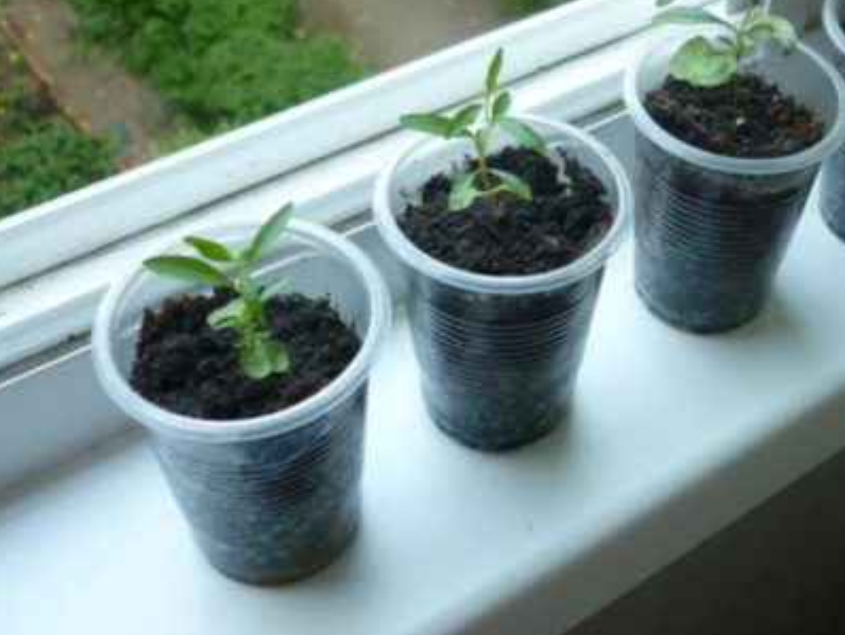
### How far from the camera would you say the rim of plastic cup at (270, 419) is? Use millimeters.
498 mm

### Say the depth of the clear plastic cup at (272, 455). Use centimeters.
50.8 cm

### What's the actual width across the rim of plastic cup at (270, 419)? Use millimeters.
80 mm

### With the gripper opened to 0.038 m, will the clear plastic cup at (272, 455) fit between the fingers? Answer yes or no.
No

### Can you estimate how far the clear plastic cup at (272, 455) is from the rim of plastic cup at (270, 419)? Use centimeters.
1.5 cm

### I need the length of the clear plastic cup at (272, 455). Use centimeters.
10.0 cm

